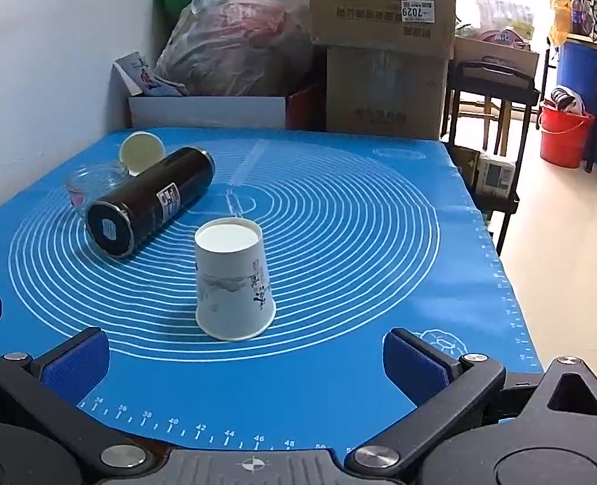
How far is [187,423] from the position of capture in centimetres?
26.1

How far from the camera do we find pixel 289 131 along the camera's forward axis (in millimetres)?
825

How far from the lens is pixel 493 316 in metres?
0.36

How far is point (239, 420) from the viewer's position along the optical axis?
266mm

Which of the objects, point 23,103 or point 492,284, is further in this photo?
point 23,103

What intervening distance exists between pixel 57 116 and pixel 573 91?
2.60 m

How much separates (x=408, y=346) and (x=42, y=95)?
2.461ft

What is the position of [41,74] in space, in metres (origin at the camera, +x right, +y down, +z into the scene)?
(-0.442, -0.295, 0.612)

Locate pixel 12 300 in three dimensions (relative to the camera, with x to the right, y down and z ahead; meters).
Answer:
(-0.282, 0.061, 0.357)

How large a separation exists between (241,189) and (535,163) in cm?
212.7

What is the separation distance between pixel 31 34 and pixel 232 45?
1.377ft

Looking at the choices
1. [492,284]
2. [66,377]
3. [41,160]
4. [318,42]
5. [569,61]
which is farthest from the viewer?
[569,61]

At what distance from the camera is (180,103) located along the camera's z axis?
0.85m

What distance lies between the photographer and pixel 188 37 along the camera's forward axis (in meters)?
0.88

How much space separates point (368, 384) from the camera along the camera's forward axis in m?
0.30

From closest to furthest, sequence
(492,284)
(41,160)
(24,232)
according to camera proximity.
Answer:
1. (492,284)
2. (24,232)
3. (41,160)

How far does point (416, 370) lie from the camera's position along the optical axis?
11.5cm

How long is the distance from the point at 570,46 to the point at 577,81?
220 mm

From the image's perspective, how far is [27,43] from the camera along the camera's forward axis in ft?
1.83

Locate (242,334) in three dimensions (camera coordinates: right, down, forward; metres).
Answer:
(-0.044, 0.073, 0.333)

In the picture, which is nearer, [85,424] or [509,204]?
[85,424]

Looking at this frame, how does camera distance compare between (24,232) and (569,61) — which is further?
(569,61)

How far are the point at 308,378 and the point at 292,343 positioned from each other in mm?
40
